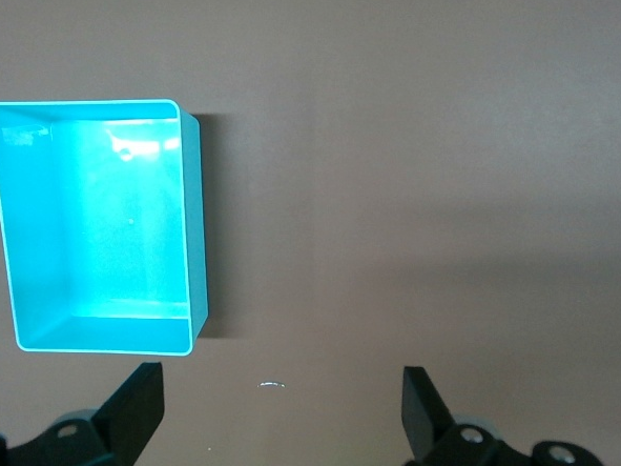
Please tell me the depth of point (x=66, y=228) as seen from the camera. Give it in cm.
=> Approx. 61.3 cm
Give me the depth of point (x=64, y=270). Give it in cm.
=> Approx. 62.1 cm
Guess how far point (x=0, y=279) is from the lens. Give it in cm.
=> Approx. 63.1 cm
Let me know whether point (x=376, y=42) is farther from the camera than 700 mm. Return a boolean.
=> False
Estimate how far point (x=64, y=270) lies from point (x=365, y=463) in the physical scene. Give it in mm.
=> Approx. 565 mm
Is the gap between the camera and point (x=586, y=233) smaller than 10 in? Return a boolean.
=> False
